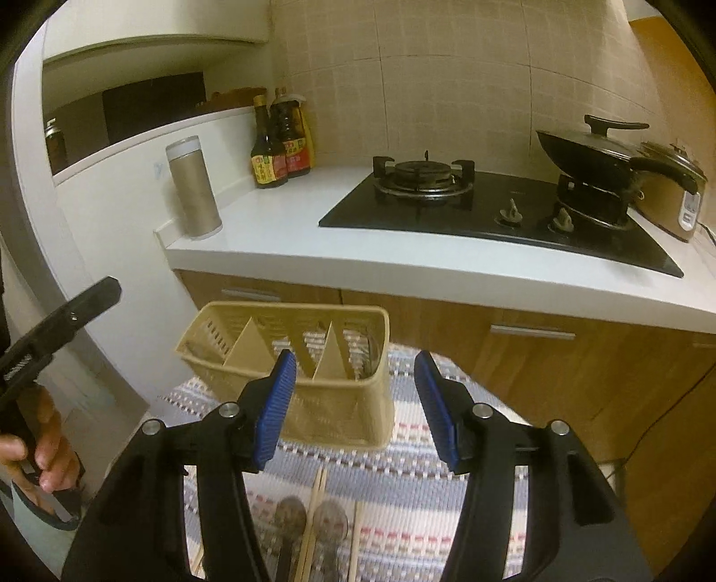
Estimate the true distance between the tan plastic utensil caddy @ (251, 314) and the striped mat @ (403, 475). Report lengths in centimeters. 22.3 centimeters
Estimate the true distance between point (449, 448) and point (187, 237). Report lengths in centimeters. 60.3 centimeters
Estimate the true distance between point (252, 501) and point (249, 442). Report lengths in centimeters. 25.2 centimeters
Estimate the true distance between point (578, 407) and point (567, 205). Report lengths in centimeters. 43.8 centimeters
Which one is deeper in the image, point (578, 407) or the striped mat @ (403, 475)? point (578, 407)
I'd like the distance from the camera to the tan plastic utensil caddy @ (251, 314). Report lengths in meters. 0.252 meters
